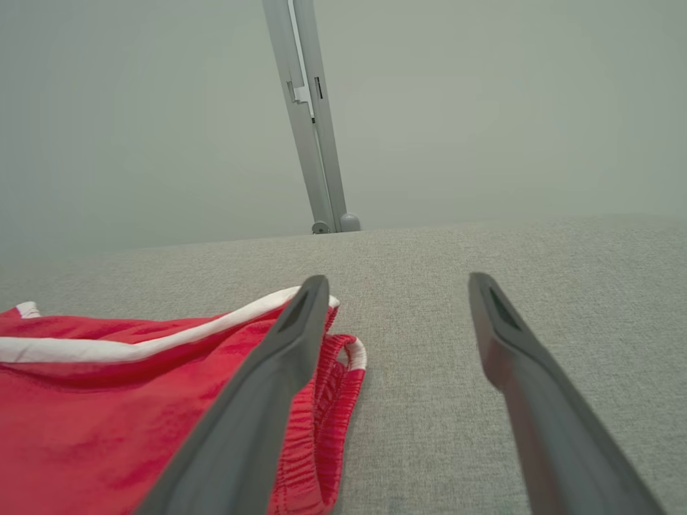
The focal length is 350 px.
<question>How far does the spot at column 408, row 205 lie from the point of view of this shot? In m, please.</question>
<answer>0.711</answer>
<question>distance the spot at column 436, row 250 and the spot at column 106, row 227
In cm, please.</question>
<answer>75.5</answer>
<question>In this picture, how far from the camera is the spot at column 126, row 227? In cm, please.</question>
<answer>79.9</answer>
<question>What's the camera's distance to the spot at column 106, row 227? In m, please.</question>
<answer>0.804</answer>
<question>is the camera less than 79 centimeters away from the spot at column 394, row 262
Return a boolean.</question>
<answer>true</answer>
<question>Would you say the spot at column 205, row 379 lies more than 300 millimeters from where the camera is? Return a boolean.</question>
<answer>false</answer>
